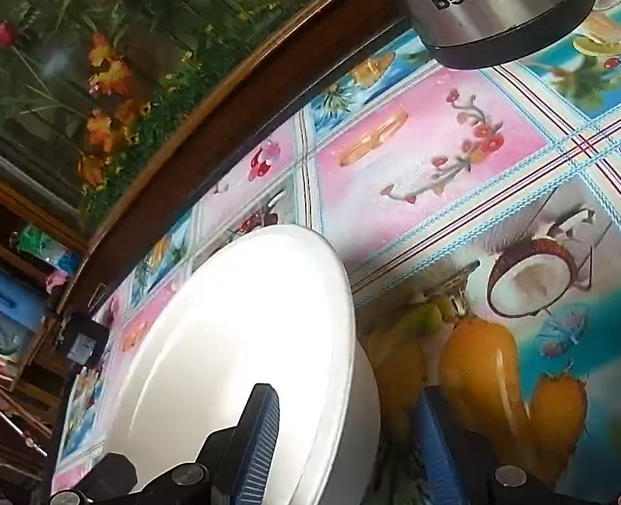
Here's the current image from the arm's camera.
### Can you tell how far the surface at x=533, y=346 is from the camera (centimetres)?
11.0

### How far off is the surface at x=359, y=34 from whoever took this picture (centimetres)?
87.5

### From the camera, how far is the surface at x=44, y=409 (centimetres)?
177.5

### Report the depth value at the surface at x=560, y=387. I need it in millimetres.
97

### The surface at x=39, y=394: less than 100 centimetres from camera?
Nope

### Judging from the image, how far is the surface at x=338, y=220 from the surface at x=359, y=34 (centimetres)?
82.1

